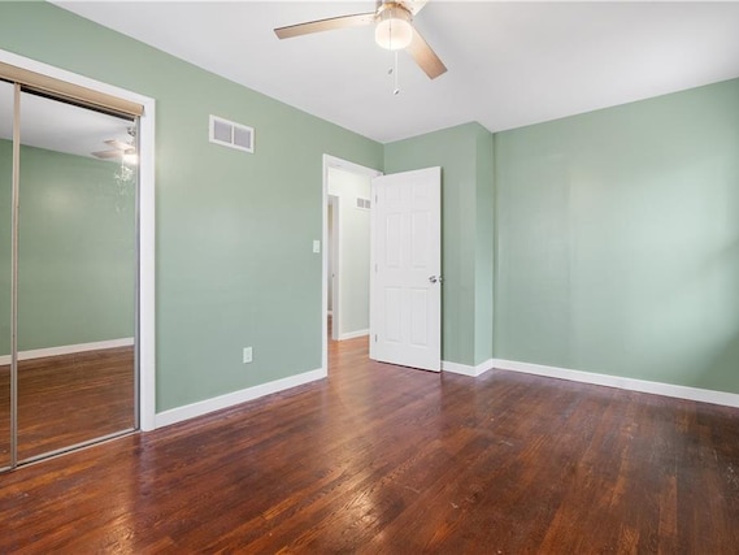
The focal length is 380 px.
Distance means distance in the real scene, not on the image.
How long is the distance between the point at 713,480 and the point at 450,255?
2730 millimetres

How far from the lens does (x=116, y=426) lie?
2663 millimetres

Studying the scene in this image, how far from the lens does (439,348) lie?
13.5 feet

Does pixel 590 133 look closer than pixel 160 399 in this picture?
No

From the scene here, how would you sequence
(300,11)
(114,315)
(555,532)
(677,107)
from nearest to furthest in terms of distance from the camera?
(555,532) < (300,11) < (114,315) < (677,107)

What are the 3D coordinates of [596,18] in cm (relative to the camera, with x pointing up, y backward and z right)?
(157, -226, 139)

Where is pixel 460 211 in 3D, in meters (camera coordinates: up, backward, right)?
(0.72, -4.08, 0.99)

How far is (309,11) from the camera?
2270 mm

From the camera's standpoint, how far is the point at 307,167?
3.76m

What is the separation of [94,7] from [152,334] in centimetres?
202

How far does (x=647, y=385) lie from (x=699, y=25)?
9.18 ft

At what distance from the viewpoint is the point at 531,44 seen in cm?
253

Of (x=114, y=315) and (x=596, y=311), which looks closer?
(x=114, y=315)

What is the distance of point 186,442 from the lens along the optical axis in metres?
2.52

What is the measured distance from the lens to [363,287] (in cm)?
645

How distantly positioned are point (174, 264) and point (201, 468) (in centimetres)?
142

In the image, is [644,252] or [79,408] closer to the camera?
[79,408]

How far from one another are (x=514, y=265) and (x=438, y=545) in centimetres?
320

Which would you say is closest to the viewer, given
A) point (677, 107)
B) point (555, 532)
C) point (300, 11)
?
point (555, 532)

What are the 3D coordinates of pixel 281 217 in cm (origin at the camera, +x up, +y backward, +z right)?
(55, -354, -80)

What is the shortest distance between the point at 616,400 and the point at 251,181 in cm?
365

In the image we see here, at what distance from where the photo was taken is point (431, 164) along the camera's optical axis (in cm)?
427

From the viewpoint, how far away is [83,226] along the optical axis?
8.61 ft
